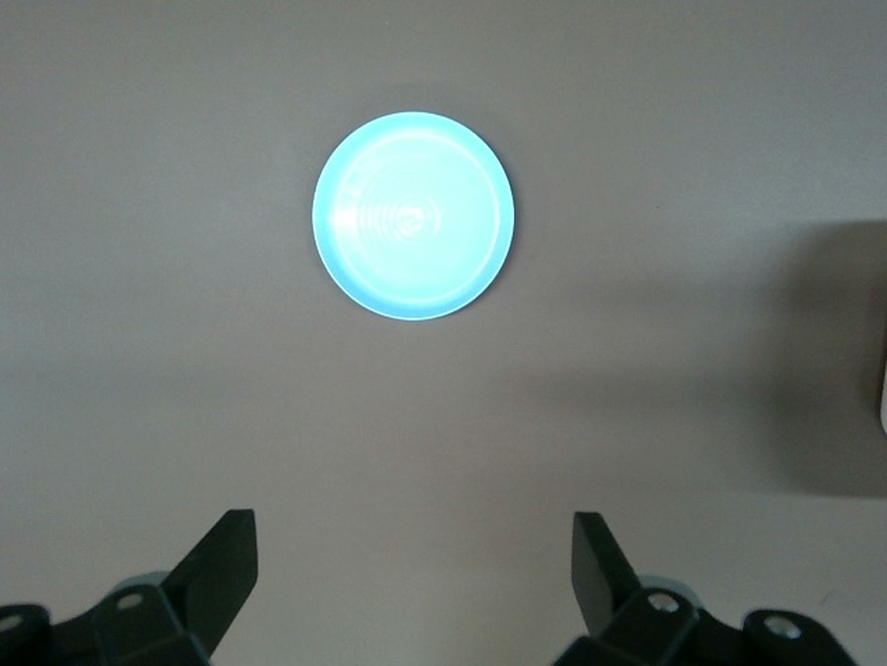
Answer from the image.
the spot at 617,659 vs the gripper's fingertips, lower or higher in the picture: Lower.
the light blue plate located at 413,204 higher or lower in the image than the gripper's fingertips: Higher.
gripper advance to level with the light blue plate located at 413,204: 35.0 cm.
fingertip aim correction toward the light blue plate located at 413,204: Left: 2.2 cm and up: 15.7 cm.
